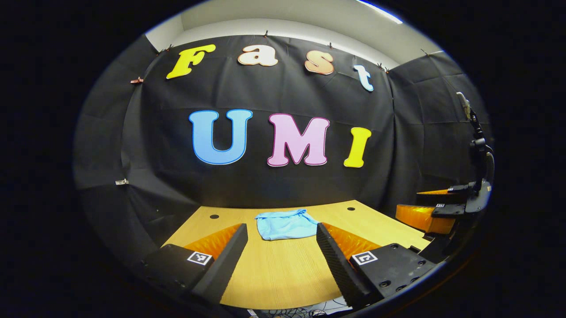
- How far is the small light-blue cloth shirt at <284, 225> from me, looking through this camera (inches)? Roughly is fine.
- 25 in.
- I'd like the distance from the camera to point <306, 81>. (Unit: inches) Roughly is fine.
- 28 in.
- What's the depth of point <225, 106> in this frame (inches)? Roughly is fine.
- 25 in.
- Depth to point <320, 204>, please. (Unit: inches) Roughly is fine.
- 35 in.
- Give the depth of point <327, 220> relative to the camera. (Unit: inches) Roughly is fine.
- 27 in.
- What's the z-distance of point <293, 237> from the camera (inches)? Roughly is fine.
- 21 in.
